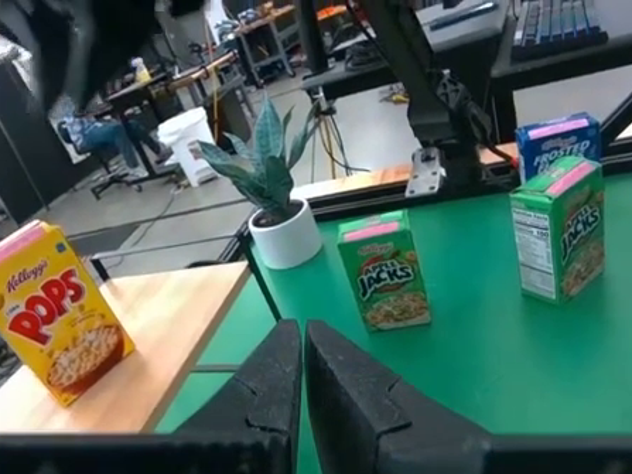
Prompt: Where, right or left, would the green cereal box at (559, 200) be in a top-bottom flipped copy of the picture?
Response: Right

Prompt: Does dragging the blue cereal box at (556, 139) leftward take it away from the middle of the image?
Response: No

